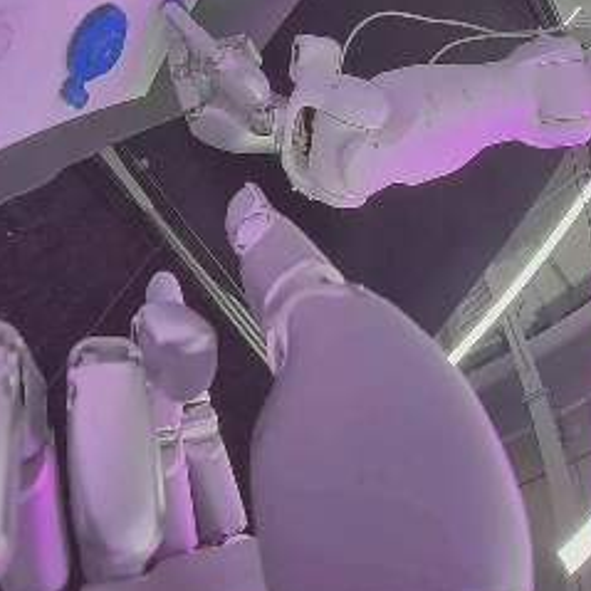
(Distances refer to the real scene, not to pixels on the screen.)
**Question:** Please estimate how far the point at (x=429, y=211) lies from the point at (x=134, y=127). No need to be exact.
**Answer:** 1093 mm

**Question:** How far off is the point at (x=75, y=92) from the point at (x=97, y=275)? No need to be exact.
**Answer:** 628 mm

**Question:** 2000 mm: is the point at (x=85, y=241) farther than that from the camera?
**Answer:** no

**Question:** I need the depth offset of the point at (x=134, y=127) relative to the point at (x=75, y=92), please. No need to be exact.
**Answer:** 209 mm

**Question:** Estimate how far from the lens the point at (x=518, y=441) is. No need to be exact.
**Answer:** 2391 mm

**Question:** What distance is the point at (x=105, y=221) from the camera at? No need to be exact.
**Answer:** 791 mm

